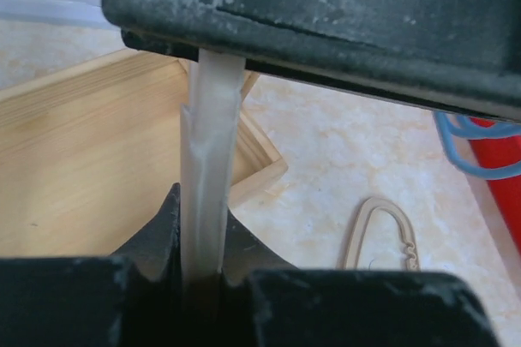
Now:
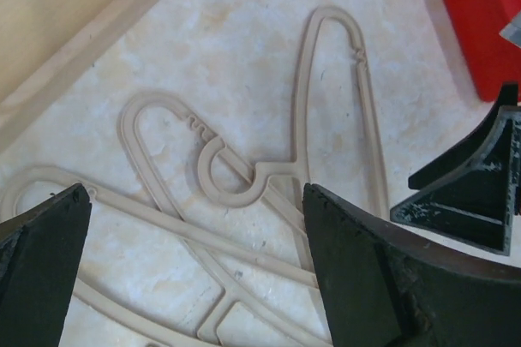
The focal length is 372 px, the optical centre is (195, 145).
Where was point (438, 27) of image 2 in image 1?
[494, 233]
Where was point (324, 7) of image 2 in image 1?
[375, 197]
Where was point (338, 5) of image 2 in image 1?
[389, 197]
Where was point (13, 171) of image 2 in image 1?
hidden
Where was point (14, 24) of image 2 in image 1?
[97, 175]
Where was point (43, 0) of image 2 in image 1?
[126, 158]
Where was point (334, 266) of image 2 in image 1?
on the gripper
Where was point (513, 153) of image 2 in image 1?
out of view
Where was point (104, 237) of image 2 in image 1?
out of view
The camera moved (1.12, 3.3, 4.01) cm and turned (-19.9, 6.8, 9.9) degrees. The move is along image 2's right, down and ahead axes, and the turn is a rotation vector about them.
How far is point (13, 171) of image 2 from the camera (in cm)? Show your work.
Match in image 1: hidden, so can't triangulate
Depth ≈ 34.8 cm
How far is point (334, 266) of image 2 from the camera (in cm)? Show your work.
Match in image 1: it moves with the camera, so can't triangulate
Depth ≈ 11.4 cm
